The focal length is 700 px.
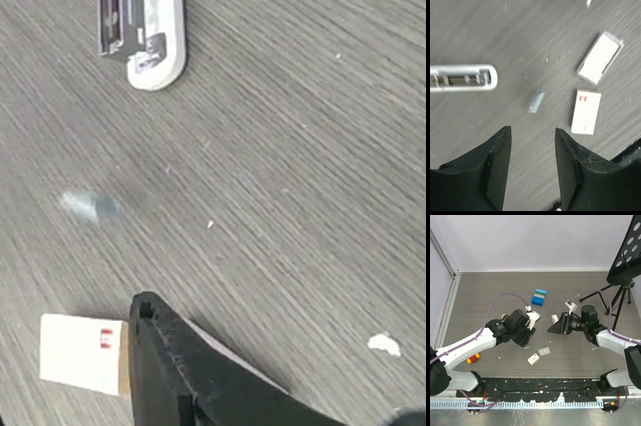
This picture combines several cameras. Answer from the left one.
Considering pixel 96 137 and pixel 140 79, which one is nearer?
pixel 140 79

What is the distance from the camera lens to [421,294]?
0.227m

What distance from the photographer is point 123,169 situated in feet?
1.057

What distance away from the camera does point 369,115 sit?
0.802ft

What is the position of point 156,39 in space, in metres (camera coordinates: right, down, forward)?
(-0.025, -0.073, 0.298)

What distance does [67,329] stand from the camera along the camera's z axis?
31.3cm

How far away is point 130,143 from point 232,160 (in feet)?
0.203

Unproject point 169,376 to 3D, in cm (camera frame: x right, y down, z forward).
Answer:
(-0.6, 2.2, 9.3)

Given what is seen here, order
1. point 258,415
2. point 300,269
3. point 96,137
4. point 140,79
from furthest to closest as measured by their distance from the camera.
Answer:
point 96,137
point 140,79
point 300,269
point 258,415

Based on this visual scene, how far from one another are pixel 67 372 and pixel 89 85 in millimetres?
141

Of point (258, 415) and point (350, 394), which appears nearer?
point (258, 415)

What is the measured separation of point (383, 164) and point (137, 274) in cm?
11.9

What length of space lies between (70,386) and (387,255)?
172 mm

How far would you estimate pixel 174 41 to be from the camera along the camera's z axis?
0.971 ft

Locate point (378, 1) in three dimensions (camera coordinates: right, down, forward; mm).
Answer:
(52, -70, 247)

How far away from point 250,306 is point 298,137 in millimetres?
64

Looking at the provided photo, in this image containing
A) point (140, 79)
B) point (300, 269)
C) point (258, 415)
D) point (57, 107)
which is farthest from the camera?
point (57, 107)

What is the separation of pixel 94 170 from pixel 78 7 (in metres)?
0.090

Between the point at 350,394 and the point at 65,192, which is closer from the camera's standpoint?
the point at 350,394

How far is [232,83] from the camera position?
11.18 inches

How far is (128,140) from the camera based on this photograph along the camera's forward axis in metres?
0.322

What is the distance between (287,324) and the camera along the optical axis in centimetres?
25.6

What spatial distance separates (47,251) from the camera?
0.356m
